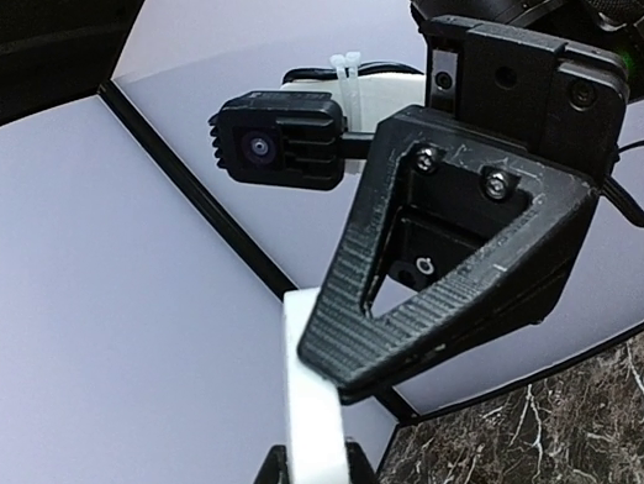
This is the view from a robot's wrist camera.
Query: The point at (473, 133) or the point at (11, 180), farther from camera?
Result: the point at (11, 180)
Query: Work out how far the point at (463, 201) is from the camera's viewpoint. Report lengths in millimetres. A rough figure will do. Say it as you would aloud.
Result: one hundred ten millimetres
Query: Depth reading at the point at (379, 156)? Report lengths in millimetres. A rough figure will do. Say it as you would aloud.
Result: one hundred fourteen millimetres
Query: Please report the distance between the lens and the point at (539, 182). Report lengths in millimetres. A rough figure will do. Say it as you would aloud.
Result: ninety-five millimetres
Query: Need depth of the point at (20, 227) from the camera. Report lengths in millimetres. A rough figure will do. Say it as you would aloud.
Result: five hundred fifty-one millimetres
